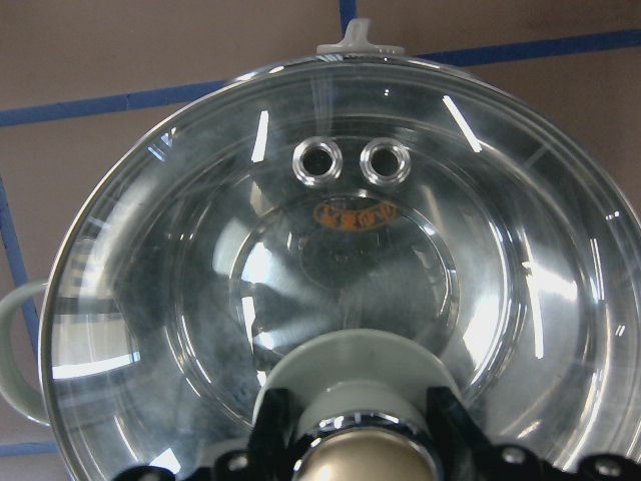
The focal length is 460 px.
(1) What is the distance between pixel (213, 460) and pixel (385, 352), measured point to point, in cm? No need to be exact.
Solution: 6 cm
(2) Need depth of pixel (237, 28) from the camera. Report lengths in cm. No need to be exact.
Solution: 28 cm
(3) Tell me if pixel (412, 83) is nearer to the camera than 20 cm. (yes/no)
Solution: yes
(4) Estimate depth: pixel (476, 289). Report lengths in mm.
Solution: 225 mm
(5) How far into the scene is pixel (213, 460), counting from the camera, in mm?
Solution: 111 mm
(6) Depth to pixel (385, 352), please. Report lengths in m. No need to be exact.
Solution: 0.15 m
